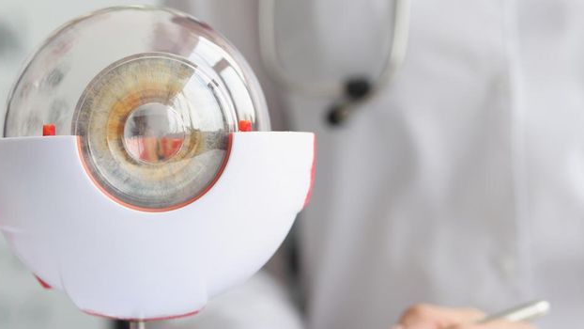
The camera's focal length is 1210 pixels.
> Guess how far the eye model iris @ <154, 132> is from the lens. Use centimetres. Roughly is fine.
53 cm
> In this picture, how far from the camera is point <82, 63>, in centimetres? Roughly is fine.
54 cm
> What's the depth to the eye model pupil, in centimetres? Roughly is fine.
53 cm
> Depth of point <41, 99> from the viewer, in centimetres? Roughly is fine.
54 cm
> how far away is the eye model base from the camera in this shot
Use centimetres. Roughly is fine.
53 cm
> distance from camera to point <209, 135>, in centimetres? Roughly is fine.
54 cm
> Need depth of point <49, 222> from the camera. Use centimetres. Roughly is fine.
53 cm
